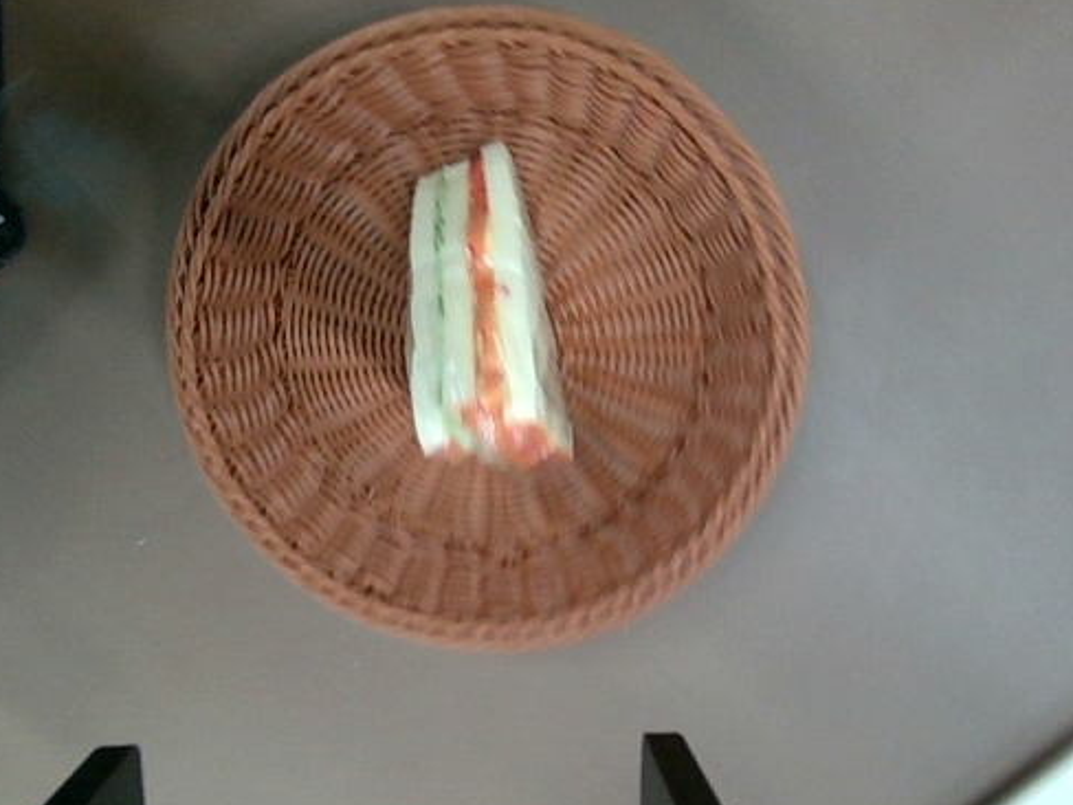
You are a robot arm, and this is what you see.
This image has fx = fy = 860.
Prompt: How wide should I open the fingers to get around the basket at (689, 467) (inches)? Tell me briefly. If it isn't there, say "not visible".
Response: I'd put it at 11.6 in.

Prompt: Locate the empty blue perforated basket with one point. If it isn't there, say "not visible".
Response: not visible

